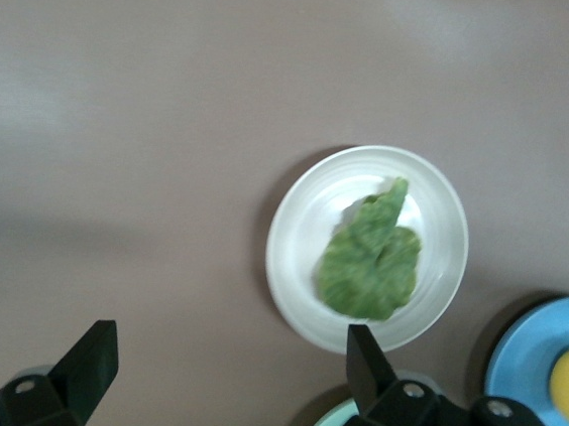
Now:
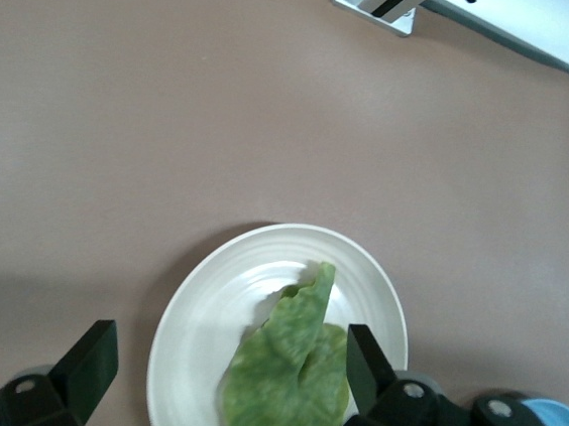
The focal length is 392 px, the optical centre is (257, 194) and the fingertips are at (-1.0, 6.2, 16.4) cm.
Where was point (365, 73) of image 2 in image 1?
[443, 12]
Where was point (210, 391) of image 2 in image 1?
[310, 268]
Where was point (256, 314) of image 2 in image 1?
[344, 216]
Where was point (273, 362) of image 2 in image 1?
[356, 251]
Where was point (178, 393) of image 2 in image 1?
[287, 268]
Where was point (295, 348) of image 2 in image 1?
[373, 241]
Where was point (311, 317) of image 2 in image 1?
[387, 219]
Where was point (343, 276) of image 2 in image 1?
[415, 189]
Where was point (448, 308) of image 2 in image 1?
[509, 220]
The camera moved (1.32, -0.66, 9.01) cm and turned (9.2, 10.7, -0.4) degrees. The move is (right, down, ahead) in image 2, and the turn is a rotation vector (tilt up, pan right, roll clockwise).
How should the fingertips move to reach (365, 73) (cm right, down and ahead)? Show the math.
In image 1: (443, 12)
Lens distortion: small, but there's too little parallax to triangulate reliably
Estimated depth ≈ 34.2 cm
Right of the camera ≈ 9.5 cm
Down from the camera ≈ -10.7 cm
Offset = (right, down, depth) − fingertips = (9.5, -10.7, 34.2) − (-1.0, 6.2, 16.4) = (10.5, -16.9, 17.8) cm
Between the fingers? no
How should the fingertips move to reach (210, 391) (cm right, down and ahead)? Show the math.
In image 1: (310, 268)
Lens distortion: small
Without the rotation = (310, 268) rotated by (-9.2, -10.7, 0.4) degrees = (236, 335)
Shift in y = 335 − 391 = -56 px
Pixels from centre = 335 − 194 = 141 px
Depth = (focal length × move down − pixels from centre × move ahead) ÷ shift = (392 × (-0.66) − 141 × 9.01) ÷ (-56) = (-258.72 − 1270.41) ÷ (-56) = -1529.13 ÷ (-56) = 27.3 cm
Right of the camera = (x − centre x) × depth ÷ focal length = (210 − 257) × 27.3 ÷ 392 = -3.3 cm
Down from the camera = (y − centre y) × depth ÷ focal length = (391 − 194) × 27.3 ÷ 392 = 13.7 cm
Offset = (right, down, depth) − fingertips = (-3.3, 13.7, 27.3) − (-1.0, 6.2, 16.4) = (-2.3, 7.5, 10.9) cm
Between the fingers? no
